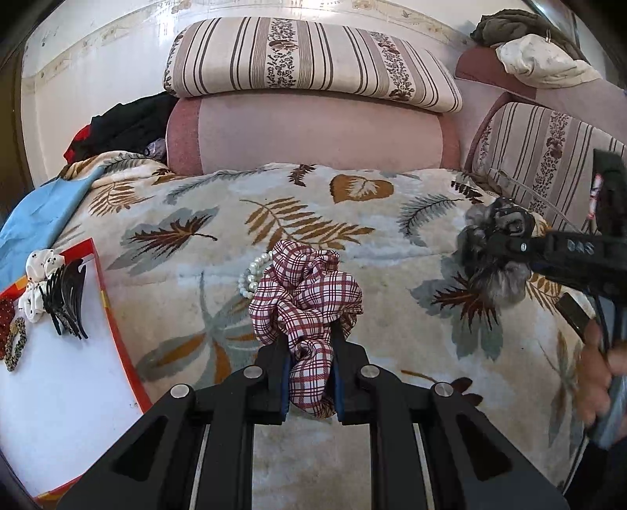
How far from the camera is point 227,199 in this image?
1.149ft

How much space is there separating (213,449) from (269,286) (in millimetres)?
82

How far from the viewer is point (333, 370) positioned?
8.4cm

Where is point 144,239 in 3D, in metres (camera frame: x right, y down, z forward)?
(-0.221, -0.031, 0.261)

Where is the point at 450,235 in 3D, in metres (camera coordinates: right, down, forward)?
(0.211, -0.041, 0.322)

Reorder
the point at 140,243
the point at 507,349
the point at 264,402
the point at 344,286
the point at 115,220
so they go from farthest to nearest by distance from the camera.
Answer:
the point at 115,220, the point at 140,243, the point at 507,349, the point at 344,286, the point at 264,402

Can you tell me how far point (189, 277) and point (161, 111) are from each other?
0.57 m

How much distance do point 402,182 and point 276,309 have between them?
45.7 cm

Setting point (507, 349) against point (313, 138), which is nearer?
point (507, 349)

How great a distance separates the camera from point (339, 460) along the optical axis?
11.3 centimetres

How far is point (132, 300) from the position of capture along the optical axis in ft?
0.61

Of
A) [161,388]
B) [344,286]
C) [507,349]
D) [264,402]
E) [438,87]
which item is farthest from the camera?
[438,87]

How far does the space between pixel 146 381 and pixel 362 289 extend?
21.0cm

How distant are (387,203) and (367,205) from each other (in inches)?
1.65

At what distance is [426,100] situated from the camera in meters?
0.44

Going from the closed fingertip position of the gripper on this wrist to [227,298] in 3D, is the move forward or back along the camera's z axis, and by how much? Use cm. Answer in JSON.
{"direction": "forward", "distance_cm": 7.6}

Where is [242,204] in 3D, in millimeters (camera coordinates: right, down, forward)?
(-103, -86, 338)

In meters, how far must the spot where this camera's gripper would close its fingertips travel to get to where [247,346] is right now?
0.07

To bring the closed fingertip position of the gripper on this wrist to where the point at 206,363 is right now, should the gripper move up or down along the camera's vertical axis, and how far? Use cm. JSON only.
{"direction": "down", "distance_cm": 4.1}

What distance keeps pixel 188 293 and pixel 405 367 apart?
7.95 inches

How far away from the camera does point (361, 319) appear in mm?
204

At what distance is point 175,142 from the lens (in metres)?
0.45

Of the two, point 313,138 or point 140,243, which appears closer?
point 140,243

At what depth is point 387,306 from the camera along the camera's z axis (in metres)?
0.22

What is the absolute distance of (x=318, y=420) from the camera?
13.5 centimetres

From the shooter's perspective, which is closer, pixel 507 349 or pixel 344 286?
pixel 344 286

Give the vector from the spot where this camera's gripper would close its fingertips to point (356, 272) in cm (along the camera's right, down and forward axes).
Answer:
(4.5, -2.4, 11.5)
